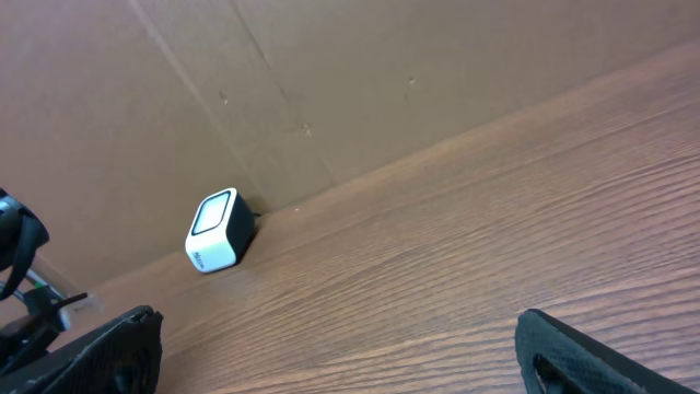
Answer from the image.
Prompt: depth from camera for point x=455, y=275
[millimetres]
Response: 341 millimetres.

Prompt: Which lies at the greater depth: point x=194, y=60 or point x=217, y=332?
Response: Point x=194, y=60.

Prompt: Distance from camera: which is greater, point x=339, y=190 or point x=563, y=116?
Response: Point x=339, y=190.

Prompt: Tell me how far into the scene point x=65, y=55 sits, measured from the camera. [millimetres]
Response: 589 millimetres.

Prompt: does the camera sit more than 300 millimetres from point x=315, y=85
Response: Yes.

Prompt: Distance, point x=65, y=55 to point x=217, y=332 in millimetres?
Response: 530 millimetres.

